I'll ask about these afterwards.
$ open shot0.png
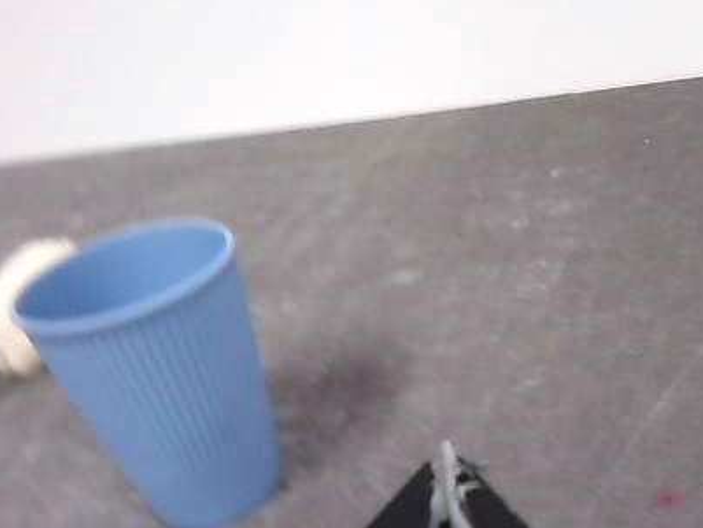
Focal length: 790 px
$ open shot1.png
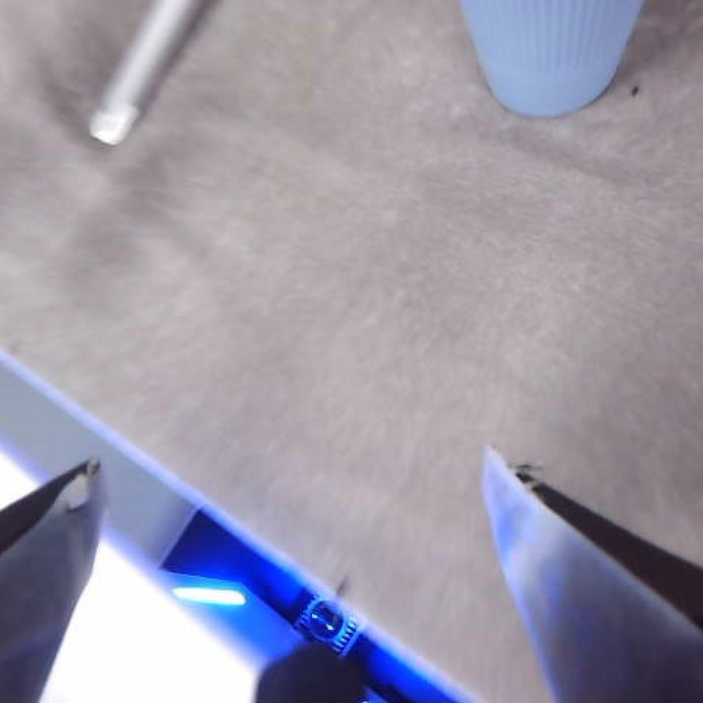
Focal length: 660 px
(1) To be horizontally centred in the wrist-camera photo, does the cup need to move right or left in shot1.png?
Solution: left
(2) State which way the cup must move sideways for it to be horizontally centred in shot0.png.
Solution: right
